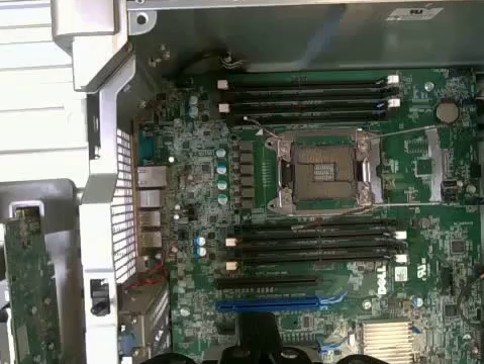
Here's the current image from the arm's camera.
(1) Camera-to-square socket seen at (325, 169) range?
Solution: 36.1cm
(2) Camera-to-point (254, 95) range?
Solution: 35.8cm
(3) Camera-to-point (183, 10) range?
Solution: 21.4cm
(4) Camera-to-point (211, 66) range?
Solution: 34.3cm
